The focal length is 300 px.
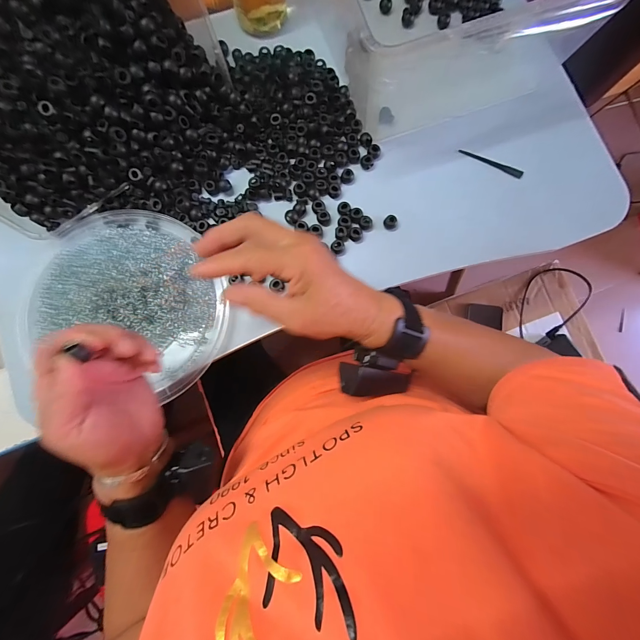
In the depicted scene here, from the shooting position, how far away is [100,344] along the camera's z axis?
0.744ft

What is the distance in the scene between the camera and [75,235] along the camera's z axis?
1.220ft

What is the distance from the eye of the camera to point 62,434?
0.21m

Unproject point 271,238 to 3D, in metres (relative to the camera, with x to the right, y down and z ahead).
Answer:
(-0.036, -0.061, 0.224)

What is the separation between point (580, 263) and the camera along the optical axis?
1.20 meters

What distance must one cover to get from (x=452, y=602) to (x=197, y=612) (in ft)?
0.47

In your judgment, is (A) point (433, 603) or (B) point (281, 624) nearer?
(A) point (433, 603)

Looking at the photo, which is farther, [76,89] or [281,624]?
[76,89]

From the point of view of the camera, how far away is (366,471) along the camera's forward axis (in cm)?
19.2

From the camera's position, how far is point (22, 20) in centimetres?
29.3

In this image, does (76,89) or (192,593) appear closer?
(192,593)

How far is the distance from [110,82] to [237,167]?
0.15 meters

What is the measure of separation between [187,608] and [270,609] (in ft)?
0.19

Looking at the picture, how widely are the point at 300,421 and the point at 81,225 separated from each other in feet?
1.18

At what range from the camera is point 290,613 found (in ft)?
0.51

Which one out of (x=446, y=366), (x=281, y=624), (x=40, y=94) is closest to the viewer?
(x=281, y=624)

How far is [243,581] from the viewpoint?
17.7cm

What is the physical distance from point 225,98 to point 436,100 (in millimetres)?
282

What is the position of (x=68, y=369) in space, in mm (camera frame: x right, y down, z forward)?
(-178, 35, 213)

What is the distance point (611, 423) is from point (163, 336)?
403mm

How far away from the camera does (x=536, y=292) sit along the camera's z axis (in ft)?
2.11

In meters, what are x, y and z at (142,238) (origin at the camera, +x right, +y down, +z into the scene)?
(-0.218, -0.100, 0.369)

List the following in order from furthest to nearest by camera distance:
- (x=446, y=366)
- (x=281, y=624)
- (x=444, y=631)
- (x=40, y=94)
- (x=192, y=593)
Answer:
(x=40, y=94)
(x=446, y=366)
(x=192, y=593)
(x=281, y=624)
(x=444, y=631)
